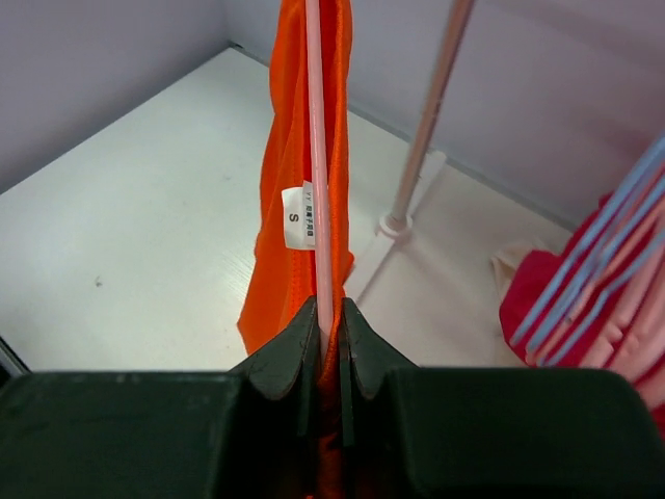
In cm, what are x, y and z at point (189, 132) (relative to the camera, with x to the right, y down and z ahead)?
(-27.4, -22.7, 80.3)

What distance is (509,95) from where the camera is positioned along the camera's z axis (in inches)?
24.79

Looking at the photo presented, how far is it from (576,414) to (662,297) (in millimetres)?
354

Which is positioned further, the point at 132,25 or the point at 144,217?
the point at 132,25

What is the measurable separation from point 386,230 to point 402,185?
3.91 inches

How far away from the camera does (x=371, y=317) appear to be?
60.3 centimetres

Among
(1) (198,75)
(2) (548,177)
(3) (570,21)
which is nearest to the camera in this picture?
(3) (570,21)

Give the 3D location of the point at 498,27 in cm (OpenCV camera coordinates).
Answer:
(24.0, -31.2, 57.3)

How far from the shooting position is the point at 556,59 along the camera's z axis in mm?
554

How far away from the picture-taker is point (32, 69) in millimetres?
685

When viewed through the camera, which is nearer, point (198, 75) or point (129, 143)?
point (129, 143)

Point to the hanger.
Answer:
[315, 135]

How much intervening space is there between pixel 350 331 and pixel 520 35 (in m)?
0.61

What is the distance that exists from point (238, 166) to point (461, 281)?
17.37 inches

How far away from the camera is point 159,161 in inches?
29.98

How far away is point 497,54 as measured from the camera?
601 millimetres

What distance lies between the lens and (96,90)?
79.1cm

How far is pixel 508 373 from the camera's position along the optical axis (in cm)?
3.3
